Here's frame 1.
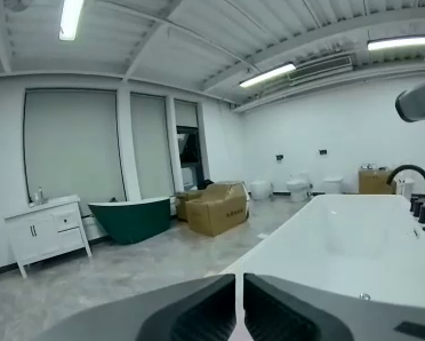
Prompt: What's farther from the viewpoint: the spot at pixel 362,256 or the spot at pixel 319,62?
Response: the spot at pixel 319,62

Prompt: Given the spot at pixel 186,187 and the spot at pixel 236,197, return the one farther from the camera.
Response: the spot at pixel 186,187

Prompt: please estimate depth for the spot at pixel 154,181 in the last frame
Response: 334 centimeters

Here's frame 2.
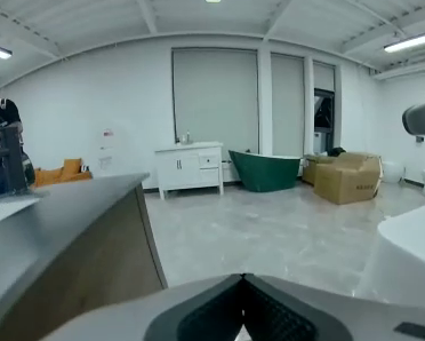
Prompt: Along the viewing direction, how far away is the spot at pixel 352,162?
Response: 197 centimeters

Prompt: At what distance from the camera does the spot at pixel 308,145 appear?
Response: 316 centimeters

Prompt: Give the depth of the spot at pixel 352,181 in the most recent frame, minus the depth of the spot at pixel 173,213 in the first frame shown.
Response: -149 centimeters

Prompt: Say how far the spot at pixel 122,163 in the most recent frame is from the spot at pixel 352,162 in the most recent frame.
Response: 367 centimeters

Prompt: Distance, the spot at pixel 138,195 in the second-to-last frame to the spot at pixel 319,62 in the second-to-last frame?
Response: 402 centimeters

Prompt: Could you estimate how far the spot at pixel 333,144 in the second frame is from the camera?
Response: 333 centimeters

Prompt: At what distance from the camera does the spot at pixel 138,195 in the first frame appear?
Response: 297 centimeters

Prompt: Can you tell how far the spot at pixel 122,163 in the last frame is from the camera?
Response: 295 centimeters

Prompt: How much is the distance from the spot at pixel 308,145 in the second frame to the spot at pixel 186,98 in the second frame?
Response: 250 centimeters

